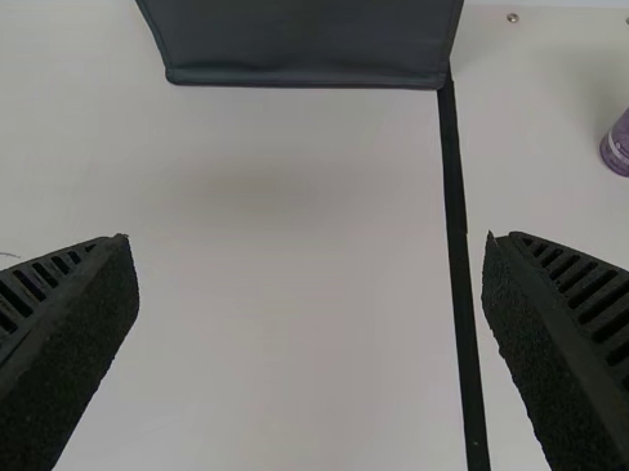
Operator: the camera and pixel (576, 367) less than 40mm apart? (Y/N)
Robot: N.
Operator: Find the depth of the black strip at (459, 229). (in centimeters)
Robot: 46.2cm.
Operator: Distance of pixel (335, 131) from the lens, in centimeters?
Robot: 50.8cm.
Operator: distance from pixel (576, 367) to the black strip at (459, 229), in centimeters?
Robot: 40.3cm.
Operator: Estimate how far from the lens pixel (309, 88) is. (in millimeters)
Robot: 528mm.
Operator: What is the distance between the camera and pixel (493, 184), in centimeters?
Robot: 47.9cm.
